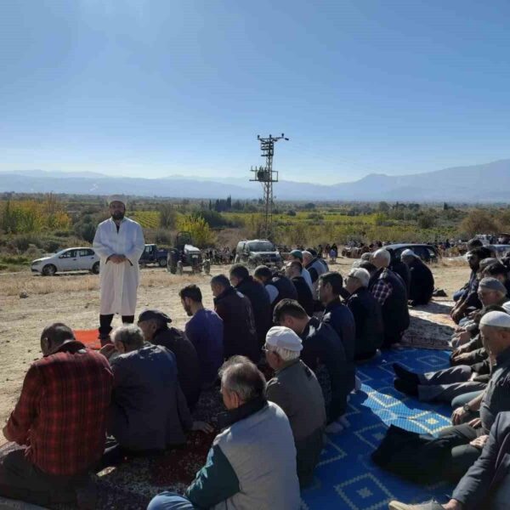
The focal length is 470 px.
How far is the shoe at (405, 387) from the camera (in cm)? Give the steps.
Edges: (393, 385), (418, 390)
Real size parallel to the image plane: about 23.9 cm
Apparent size = sqrt((418 - 393)^2 + (390 - 385)^2) = 25 px
Distance = focal length * real size / apparent size = 470 * 23.9 / 25 = 449.3 cm
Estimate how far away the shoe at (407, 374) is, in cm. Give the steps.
Edges: (392, 368), (420, 383)
Real size parallel to the image plane: about 30.1 cm
Apparent size = sqrt((420 - 392)^2 + (383 - 368)^2) = 32 px
Distance = focal length * real size / apparent size = 470 * 30.1 / 32 = 442.1 cm
